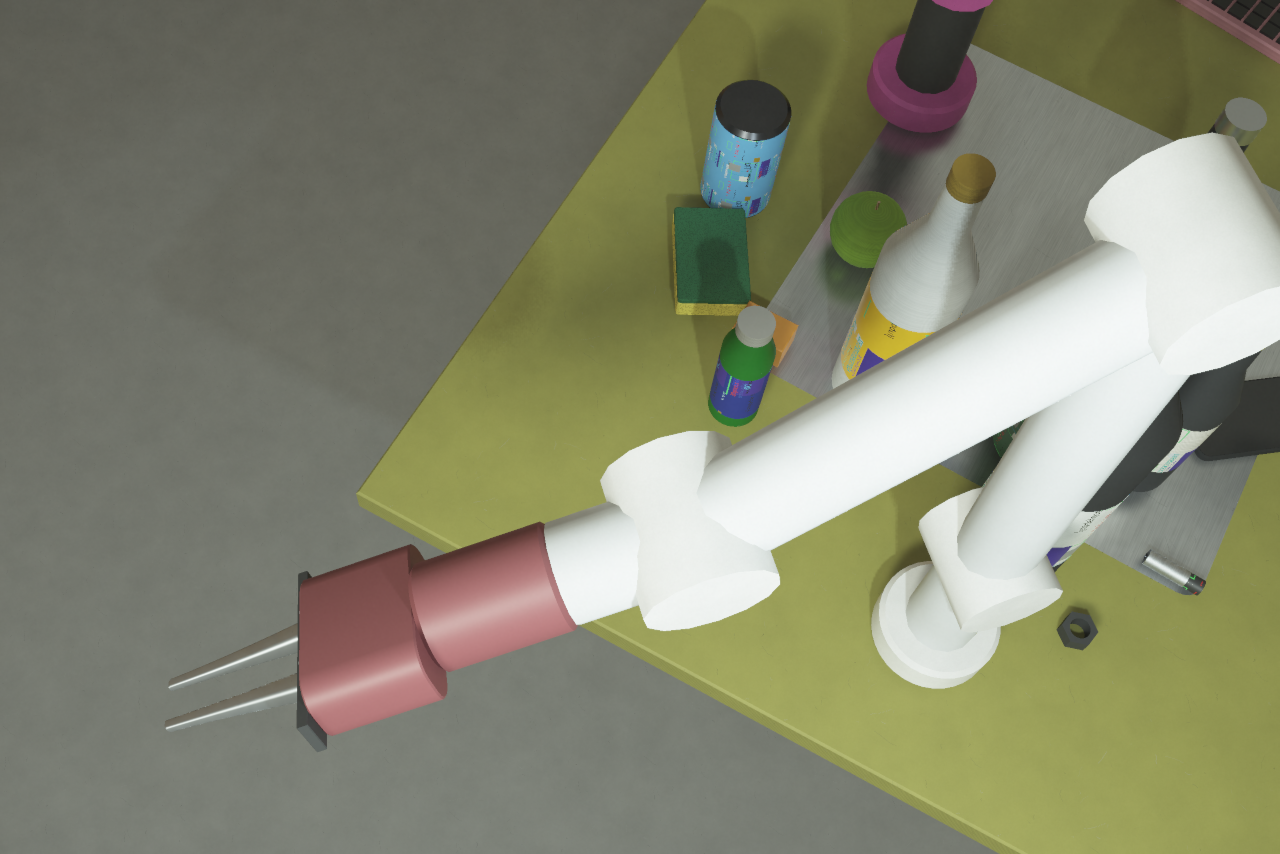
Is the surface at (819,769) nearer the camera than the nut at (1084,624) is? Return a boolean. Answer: False
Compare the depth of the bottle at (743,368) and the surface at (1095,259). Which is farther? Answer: bottle at (743,368)
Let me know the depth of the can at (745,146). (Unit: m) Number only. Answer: 1.17
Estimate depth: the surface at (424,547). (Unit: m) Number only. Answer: 2.08
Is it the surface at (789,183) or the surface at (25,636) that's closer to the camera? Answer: surface at (789,183)
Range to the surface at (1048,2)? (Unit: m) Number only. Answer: 1.42
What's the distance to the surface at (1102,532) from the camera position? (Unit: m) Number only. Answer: 1.15
